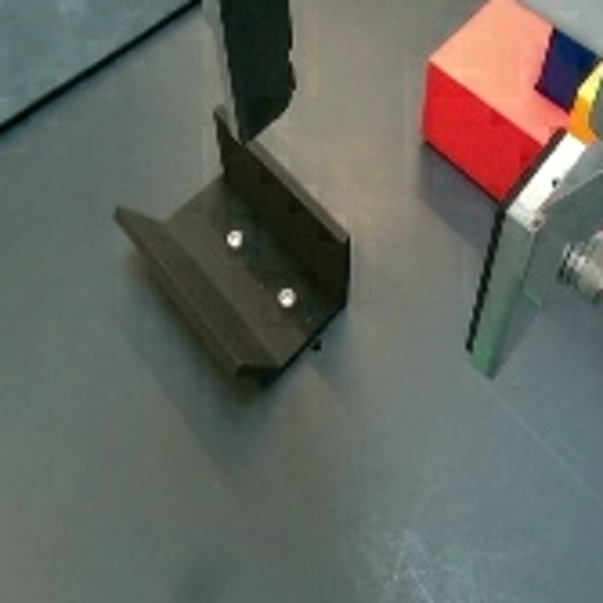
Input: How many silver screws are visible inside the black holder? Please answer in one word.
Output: Two
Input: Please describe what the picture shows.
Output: A black bracket-like holder with sloped sides rests on a grey surface, with parts of a gripper at the edges of the view and a red block at the upper right.
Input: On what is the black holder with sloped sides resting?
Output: The black holder is resting on a grey surface.
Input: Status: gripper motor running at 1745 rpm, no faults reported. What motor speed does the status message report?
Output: The reported motor speed is 1745 rpm.
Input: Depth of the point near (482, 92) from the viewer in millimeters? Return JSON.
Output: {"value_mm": 363}
